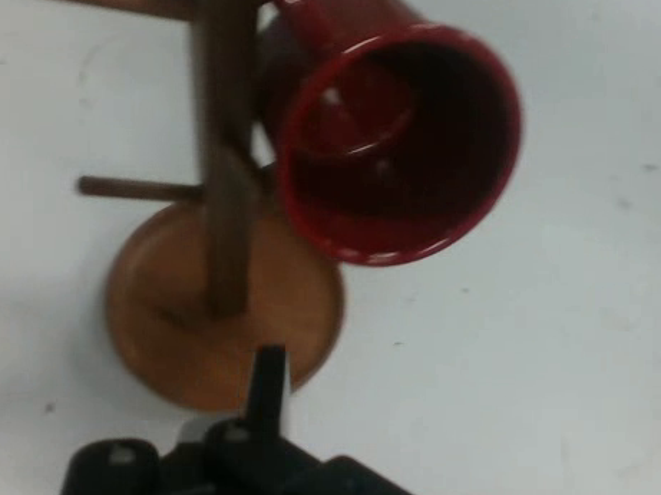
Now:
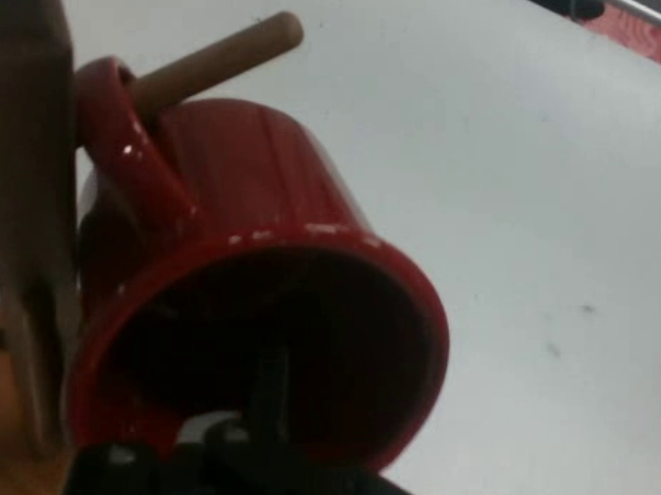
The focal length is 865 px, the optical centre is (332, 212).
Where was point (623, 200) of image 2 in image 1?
out of view
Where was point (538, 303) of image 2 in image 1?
[605, 168]
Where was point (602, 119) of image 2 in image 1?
[646, 12]
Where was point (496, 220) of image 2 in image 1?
[561, 105]
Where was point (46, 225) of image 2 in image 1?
[238, 67]
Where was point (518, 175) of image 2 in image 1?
[575, 67]
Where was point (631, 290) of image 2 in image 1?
out of view
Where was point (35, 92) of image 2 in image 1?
out of view
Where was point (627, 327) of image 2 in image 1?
out of view
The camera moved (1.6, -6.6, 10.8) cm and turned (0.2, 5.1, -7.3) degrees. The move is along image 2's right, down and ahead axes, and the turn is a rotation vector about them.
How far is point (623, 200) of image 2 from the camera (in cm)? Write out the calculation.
In image 1: out of view, so can't triangulate
Depth ≈ 60.9 cm
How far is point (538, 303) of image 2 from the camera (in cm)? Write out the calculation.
In image 1: (605, 168)
Lens distortion: small
Corrected for the turn = (605, 168) rotated by (-0.2, -5.1, 7.3) degrees = (526, 201)
Parallax in y = 201 - 303 = -102 px
Pixels from centre = 201 - 212 = -11 px
Depth = (focal length × move down - pixels from centre × move ahead) / parallax = (865 × (-6.6) - (-11) × 10.8) / (-102) = (-5709 - (-118.8)) / (-102) = -5590.2 / (-102) = 54.8 cm
